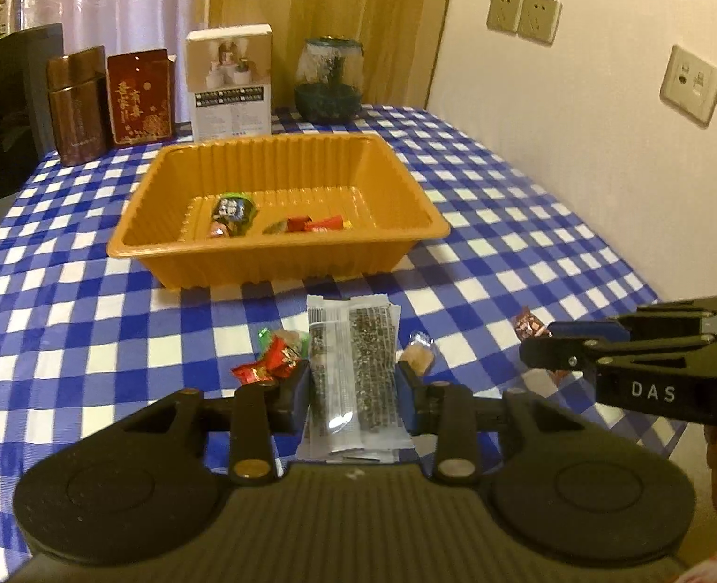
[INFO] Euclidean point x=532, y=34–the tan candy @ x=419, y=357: 23.1 in
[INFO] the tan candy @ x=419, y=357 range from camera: 9.8 in
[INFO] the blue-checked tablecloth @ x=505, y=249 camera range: 15.1 in
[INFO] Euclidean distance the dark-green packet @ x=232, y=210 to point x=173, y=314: 5.2 in
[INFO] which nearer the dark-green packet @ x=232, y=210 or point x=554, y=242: the dark-green packet @ x=232, y=210
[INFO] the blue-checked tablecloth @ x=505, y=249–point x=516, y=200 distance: 5.9 in
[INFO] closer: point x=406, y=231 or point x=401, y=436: point x=401, y=436
